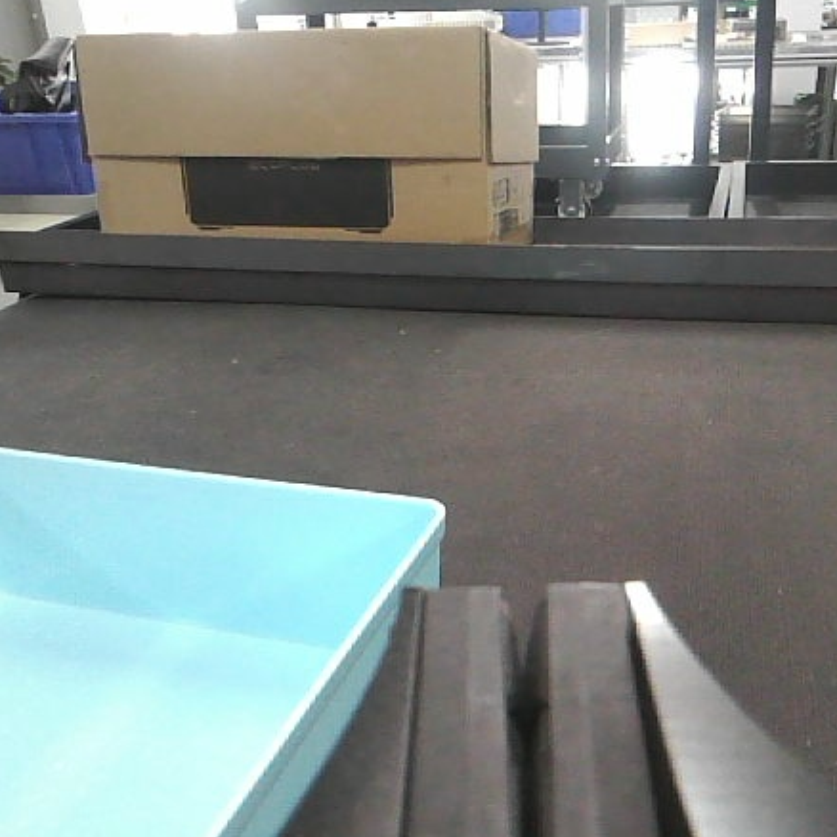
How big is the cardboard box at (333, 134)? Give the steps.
Physical size ≈ 52.5 cm
Opposite edges: (88, 134), (537, 134)
Size in the image = 537 - 88 = 449 px
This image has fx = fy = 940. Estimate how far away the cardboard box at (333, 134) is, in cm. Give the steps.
Distance = focal length * physical size / size in the image = 940 * 52.5 / 449 = 109.9 cm
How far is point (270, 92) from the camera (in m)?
1.043
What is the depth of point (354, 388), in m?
0.867
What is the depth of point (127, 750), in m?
0.464
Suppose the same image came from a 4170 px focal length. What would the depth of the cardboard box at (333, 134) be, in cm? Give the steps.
Distance = focal length * physical size / size in the image = 4170 * 52.5 / 449 = 487.6 cm
